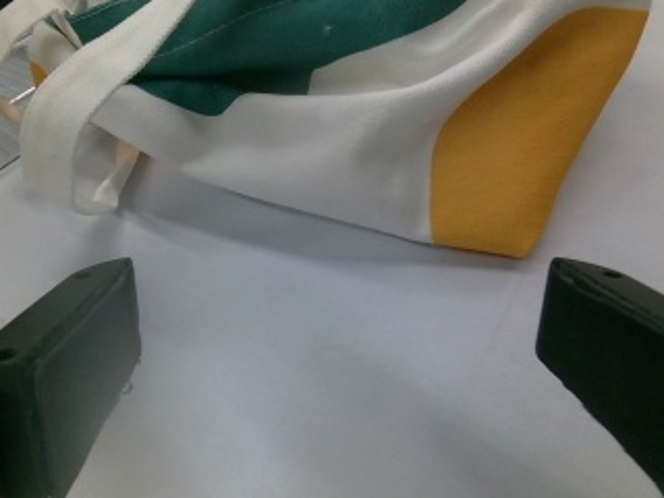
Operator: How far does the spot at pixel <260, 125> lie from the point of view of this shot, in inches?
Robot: 7.0 in.
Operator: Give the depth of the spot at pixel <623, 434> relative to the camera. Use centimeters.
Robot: 7.9 cm.
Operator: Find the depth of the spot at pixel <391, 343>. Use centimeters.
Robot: 16.4 cm.
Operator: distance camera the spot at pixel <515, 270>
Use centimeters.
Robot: 17.5 cm.
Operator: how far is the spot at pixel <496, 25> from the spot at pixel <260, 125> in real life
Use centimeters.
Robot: 8.9 cm.
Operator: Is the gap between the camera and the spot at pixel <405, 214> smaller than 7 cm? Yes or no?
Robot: No.
